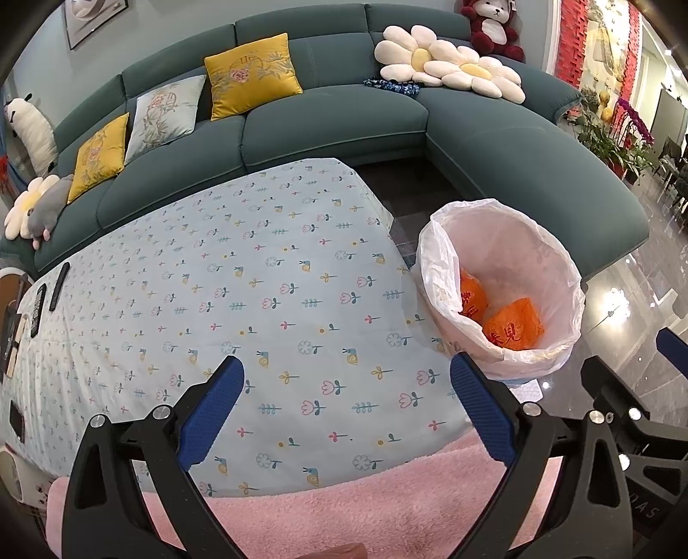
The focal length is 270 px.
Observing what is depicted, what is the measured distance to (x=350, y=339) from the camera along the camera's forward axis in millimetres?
283

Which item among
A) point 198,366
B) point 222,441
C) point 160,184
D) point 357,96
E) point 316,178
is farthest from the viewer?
point 357,96

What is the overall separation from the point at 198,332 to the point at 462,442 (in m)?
0.323

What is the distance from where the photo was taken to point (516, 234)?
36.2cm

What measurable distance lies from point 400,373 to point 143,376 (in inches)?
12.98

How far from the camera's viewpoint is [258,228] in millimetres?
400

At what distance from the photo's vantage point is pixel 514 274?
0.404 m

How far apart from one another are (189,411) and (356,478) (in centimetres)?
20.0

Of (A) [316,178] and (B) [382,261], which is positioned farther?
(A) [316,178]

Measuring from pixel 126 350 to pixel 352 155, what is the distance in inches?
35.03

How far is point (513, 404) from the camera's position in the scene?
69 millimetres

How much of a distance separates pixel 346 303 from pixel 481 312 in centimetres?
29.3

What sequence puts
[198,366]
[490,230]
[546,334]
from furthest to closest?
[490,230]
[546,334]
[198,366]

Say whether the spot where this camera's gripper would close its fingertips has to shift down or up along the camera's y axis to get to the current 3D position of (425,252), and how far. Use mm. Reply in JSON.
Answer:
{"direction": "up", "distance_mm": 66}

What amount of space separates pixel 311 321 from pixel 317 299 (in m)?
0.029

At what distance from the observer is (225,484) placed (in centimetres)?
19.1

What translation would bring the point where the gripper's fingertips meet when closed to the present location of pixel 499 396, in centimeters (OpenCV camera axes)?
(5.4, 0.6, -5.6)

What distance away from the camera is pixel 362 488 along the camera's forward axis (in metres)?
0.170

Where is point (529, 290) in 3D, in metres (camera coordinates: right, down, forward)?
(0.319, 0.018, 0.380)

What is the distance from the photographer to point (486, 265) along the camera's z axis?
43.5 centimetres

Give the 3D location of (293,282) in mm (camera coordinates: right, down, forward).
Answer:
(-66, 3, 334)

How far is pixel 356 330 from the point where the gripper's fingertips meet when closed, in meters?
0.159

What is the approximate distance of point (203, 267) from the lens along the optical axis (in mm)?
365

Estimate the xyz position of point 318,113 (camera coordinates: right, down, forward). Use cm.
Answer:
(-9.4, -59.2, 80.8)

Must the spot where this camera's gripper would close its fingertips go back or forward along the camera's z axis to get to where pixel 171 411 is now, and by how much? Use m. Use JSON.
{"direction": "back", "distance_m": 0.065}

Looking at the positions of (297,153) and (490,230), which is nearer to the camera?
(490,230)

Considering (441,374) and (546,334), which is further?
(546,334)
